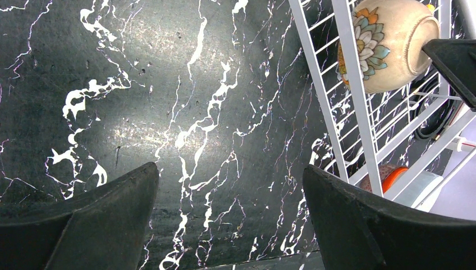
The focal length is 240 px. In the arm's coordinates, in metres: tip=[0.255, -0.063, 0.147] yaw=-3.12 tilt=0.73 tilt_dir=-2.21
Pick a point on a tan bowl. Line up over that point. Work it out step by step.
Tan bowl: at (396, 23)
Going straight down, the gripper lands at: (171, 119)
Offset right in the image ≈ 0.202 m
Offset up in the image ≈ 0.097 m
Image right, in the arm's axes = (cos(yaw), sin(yaw)) = (cos(-3.12), sin(-3.12)) = (-1.000, -0.022)
Image up, in the arm's axes = (-sin(yaw), cos(yaw)) = (0.022, -1.000)
Move = offset right × image right + offset up × image up = 0.202 × (-1.000, -0.022) + 0.097 × (0.022, -1.000) = (-0.200, -0.101) m
New position = tip + move = (0.255, -0.063) + (-0.200, -0.101) = (0.055, -0.164) m
Length of the move = √((-0.200)² + (-0.101)²) = 0.224 m
Already lined up (within 0.02 m)? 0.224 ≥ 0.02, so no
